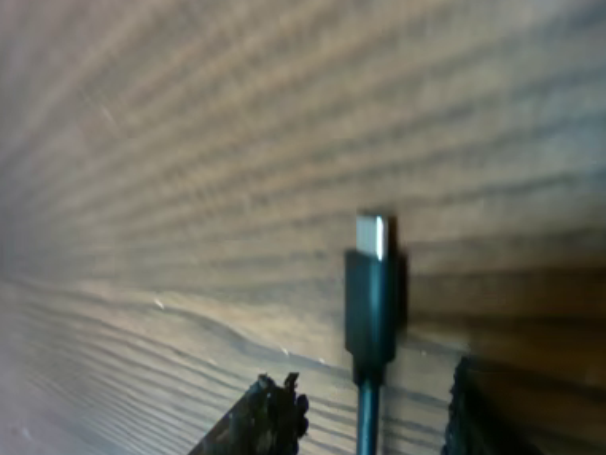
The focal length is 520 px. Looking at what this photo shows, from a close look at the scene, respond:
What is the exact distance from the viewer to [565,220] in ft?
0.24

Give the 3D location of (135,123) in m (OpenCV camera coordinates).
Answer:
(-0.046, -0.029, 0.151)

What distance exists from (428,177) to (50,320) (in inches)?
8.18

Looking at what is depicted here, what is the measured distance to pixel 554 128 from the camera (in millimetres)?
72

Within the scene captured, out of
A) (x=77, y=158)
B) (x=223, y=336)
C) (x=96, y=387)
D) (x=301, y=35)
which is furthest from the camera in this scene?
(x=96, y=387)

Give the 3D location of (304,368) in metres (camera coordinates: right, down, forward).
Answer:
(0.001, 0.035, 0.129)

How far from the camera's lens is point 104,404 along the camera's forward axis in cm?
22.7

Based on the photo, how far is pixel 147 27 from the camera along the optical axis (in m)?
0.14

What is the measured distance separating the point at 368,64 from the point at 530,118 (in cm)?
3.2

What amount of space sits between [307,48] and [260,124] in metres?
0.02

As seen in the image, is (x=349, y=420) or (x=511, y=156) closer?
(x=511, y=156)

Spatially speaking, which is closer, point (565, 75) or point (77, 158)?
point (565, 75)

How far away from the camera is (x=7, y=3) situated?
18.5cm

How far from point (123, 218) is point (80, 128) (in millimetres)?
32

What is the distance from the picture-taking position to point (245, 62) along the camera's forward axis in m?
0.11

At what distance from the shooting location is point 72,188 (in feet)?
0.62

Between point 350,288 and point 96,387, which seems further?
point 96,387

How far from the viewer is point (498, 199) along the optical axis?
0.267 feet

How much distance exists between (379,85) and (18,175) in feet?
0.59

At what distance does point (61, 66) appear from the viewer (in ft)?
0.56

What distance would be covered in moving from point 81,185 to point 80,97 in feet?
0.10

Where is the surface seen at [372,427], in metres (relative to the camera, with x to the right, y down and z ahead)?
(0.015, 0.042, 0.108)

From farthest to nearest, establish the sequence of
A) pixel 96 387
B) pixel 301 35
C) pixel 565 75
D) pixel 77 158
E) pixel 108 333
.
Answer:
pixel 96 387
pixel 108 333
pixel 77 158
pixel 301 35
pixel 565 75
